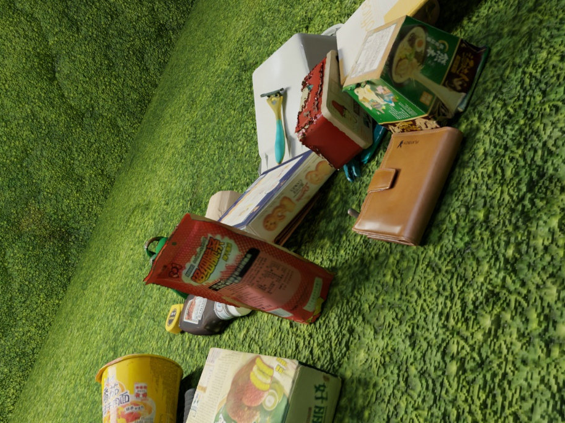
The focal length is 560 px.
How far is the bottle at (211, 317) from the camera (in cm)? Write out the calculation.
Opposite edges: (185, 299), (247, 314)
True size parallel to the image plane: about 10.4 cm
Apparent size = sqrt((247 - 185)^2 + (314 - 299)^2) = 64 px
Depth = focal length * true size / apparent size = 560 * 10.4 / 64 = 91.0 cm
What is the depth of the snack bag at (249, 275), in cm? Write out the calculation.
Opposite edges: (161, 248), (328, 291)
True size parallel to the image plane: about 20.5 cm
Apparent size = sqrt((328 - 161)^2 + (291 - 248)^2) = 172 px
Depth = focal length * true size / apparent size = 560 * 20.5 / 172 = 66.7 cm
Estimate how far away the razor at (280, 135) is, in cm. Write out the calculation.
Opposite edges: (275, 90), (278, 164)
True size parallel to the image plane: about 12.8 cm
Apparent size = sqrt((278 - 275)^2 + (164 - 90)^2) = 74 px
Depth = focal length * true size / apparent size = 560 * 12.8 / 74 = 96.9 cm
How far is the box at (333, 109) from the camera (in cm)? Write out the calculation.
Opposite edges: (307, 74), (351, 159)
True size parallel to the image plane: about 13.3 cm
Apparent size = sqrt((351 - 307)^2 + (159 - 74)^2) = 96 px
Depth = focal length * true size / apparent size = 560 * 13.3 / 96 = 77.6 cm
